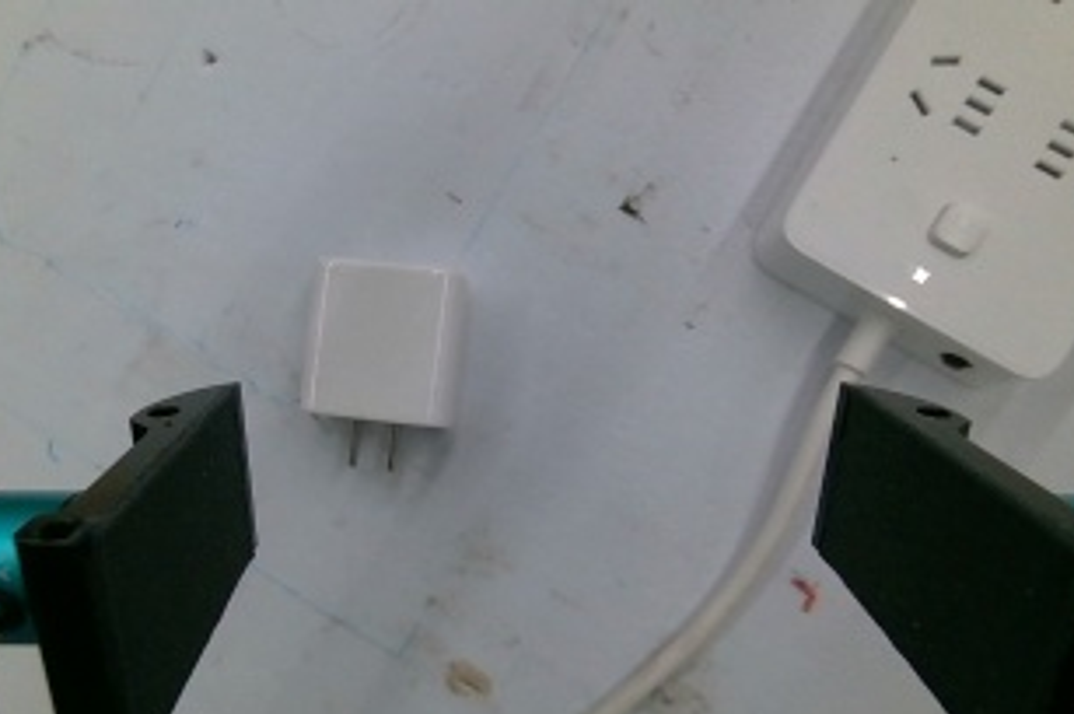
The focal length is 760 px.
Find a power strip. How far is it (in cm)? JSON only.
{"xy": [1005, 148], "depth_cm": 21.1}
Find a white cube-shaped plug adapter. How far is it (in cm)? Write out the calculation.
Position in the image: (390, 306)
Edges: (376, 422), (391, 268)
Size in the image = √((391 − 376)² + (422 − 268)²) = 155 px
Actual size ≈ 4.8 cm
Distance from the camera = focal length × actual size / size in the image = 760 × 4.8 / 155 = 23.5 cm
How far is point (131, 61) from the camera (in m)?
0.267
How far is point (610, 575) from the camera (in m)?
0.248
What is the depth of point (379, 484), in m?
0.256
